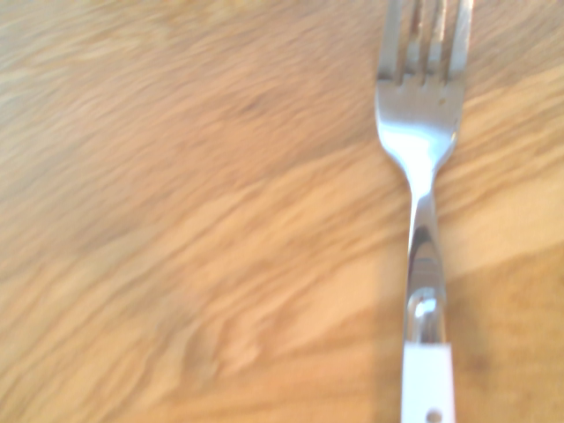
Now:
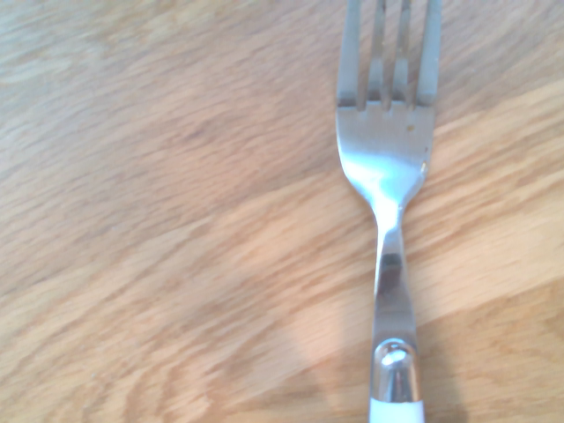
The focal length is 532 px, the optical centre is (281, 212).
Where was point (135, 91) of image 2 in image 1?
[194, 67]
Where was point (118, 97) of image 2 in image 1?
[179, 73]
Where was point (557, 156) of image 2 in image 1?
out of view
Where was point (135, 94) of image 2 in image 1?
[194, 71]
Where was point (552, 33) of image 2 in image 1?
out of view
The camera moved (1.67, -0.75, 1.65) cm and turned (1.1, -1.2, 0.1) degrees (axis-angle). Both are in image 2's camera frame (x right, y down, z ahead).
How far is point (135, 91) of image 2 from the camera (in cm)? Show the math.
In image 1: (194, 67)
Lens distortion: small
Corrected for the turn = (194, 67) rotated by (-1.1, 1.2, -0.1) degrees = (206, 79)
Disparity in x = 206 - 135 = 71 px
Pixels from centre = 206 - 281 = -75 px
Depth = (focal length · move right - pixels from centre · move ahead) / disparity = (532 · 1.67 - (-75) · 1.65) / 71 = (888.44 - (-123.75)) / 71 = 1012.19 / 71 = 14.3 cm
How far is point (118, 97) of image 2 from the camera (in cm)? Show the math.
In image 1: (179, 73)
Lens distortion: small
Corrected for the turn = (179, 73) rotated by (-1.1, 1.2, -0.1) degrees = (191, 85)
Disparity in x = 191 - 118 = 73 px
Pixels from centre = 191 - 281 = -90 px
Depth = (focal length · move right - pixels from centre · move ahead) / disparity = (532 · 1.67 - (-90) · 1.65) / 73 = (888.44 - (-148.5)) / 73 = 1036.94 / 73 = 14.2 cm
